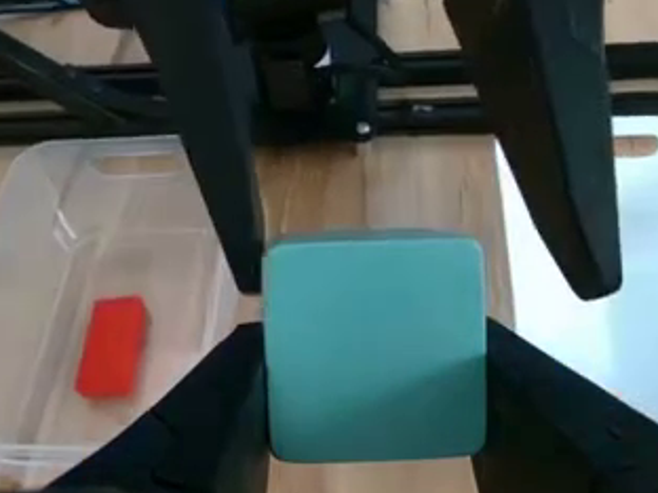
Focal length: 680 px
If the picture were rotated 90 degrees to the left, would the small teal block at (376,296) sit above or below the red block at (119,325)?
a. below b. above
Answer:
b
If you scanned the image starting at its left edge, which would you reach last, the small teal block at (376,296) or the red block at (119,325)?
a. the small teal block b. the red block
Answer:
a
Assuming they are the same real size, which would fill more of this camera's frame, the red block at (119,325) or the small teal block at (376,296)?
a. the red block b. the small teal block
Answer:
b
